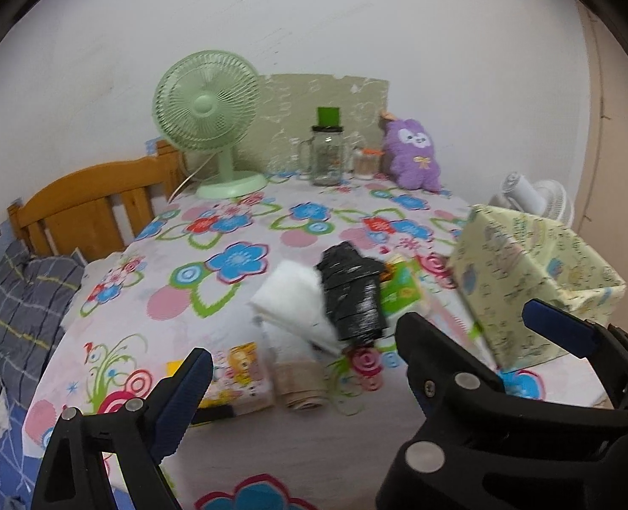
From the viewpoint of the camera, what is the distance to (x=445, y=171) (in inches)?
28.94

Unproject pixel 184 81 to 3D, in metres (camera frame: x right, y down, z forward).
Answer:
(-0.234, -0.328, 0.359)

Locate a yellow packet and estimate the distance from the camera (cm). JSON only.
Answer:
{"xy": [236, 377], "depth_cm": 16.1}

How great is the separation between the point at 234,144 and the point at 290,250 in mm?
285

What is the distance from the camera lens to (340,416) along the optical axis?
158mm

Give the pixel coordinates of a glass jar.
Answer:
(327,156)

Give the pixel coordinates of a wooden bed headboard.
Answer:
[89, 203]

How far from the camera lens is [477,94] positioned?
0.59m

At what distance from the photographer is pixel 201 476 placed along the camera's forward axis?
111mm

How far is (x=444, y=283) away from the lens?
11.43 inches

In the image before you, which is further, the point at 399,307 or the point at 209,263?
the point at 209,263

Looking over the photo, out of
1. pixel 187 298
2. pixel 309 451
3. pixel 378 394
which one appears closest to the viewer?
pixel 309 451

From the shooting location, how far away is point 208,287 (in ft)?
0.92

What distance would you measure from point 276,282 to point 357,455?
15.2 centimetres

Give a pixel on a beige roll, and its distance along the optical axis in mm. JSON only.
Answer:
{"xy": [299, 383], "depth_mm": 167}

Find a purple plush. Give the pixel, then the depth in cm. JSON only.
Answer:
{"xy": [411, 155], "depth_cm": 58.2}

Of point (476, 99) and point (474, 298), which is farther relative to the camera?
point (476, 99)

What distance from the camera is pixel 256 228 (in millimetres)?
405

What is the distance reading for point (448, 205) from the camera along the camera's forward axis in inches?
20.84

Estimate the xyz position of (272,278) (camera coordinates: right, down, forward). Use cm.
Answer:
(-3.6, 2.0, 22.5)

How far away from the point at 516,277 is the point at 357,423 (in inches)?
6.80

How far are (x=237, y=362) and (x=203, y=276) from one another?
15.8 centimetres

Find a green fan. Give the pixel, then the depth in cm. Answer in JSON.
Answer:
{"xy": [210, 119], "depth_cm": 41.0}
